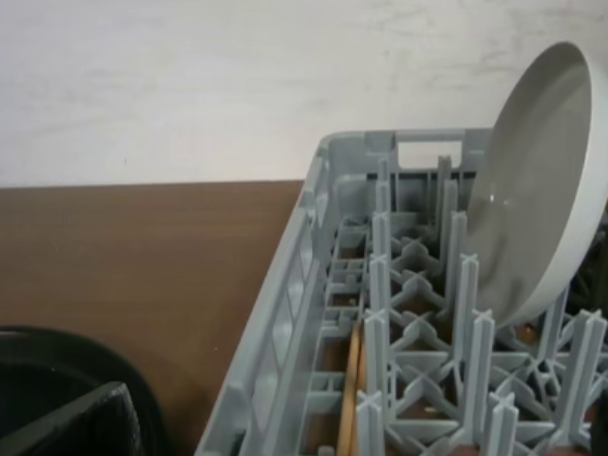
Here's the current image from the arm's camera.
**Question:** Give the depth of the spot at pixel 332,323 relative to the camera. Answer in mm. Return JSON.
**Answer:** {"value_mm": 358}

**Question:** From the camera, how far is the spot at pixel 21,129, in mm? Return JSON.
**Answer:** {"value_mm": 674}

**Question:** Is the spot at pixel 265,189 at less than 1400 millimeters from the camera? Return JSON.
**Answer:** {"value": true}

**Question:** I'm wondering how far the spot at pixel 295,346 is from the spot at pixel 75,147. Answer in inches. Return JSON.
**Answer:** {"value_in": 20.6}

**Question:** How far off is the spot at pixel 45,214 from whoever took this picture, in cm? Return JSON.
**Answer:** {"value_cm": 62.7}

